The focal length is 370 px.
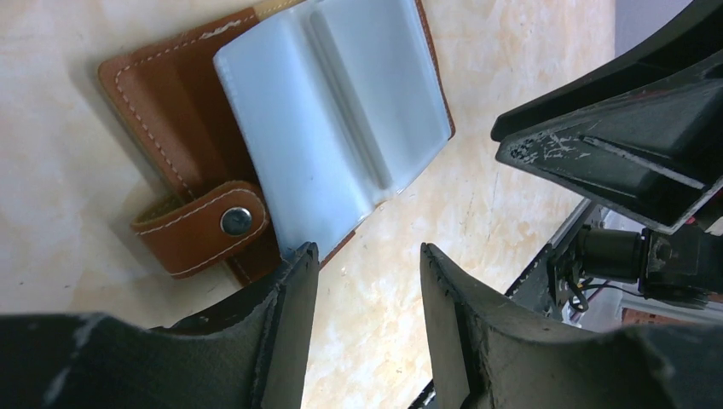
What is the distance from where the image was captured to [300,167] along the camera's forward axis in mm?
142

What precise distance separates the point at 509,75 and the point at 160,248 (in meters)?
0.286

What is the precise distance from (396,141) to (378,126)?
0.51 inches

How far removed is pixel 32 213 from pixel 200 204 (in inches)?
1.62

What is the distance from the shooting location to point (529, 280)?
1.196 feet

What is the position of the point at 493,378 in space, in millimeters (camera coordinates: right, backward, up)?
(21, -62, -30)

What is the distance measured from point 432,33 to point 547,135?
10.3 centimetres

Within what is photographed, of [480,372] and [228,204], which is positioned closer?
[480,372]

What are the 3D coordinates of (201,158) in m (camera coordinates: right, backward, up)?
(-0.056, -0.124, 0.016)

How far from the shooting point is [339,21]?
0.149 meters

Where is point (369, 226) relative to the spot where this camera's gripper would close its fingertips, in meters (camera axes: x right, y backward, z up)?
(0.001, -0.044, 0.008)

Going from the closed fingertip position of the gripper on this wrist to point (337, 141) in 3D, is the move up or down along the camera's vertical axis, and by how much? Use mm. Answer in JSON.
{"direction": "up", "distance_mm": 46}

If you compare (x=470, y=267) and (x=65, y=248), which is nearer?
(x=65, y=248)

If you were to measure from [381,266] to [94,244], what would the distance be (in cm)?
13.2

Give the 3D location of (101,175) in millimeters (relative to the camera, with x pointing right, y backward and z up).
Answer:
(-78, -107, 8)

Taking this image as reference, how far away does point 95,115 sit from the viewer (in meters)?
0.105

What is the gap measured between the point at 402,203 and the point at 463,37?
12.3cm

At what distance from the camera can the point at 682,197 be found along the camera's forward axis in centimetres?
15.3

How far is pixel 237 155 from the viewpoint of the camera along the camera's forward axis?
0.133 metres

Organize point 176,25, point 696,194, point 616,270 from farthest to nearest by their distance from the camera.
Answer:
point 616,270 > point 696,194 > point 176,25

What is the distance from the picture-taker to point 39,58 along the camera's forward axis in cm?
9.6

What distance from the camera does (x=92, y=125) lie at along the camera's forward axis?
0.105 meters

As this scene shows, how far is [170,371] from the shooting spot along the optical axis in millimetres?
45

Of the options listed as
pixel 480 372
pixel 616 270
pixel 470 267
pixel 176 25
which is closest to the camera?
pixel 480 372

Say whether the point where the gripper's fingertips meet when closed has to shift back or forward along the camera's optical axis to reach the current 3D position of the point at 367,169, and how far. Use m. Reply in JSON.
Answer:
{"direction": "forward", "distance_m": 0.022}

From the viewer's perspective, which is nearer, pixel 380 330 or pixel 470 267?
pixel 380 330

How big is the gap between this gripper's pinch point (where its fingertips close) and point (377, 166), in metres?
0.045
